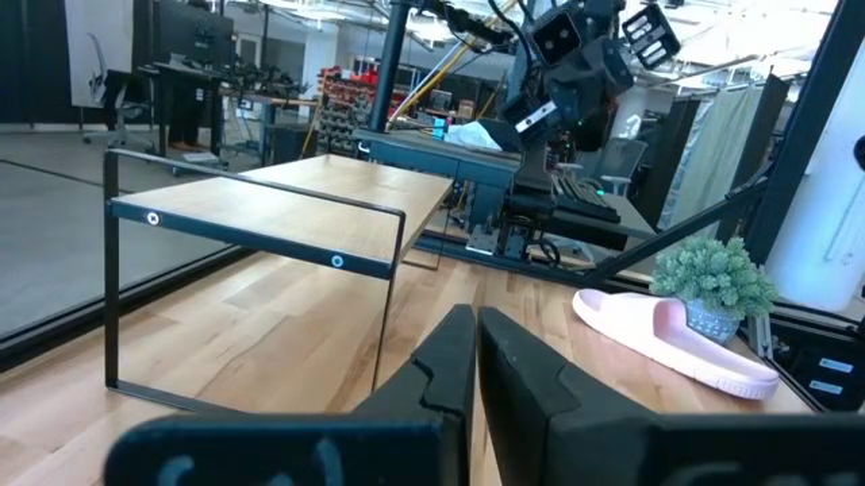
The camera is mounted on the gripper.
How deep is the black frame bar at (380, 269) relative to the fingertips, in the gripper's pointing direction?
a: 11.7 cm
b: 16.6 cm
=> b
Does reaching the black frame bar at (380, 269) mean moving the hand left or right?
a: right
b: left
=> b
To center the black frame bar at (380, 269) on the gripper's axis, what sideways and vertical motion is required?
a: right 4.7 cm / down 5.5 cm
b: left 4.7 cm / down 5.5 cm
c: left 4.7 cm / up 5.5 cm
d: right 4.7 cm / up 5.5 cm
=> b
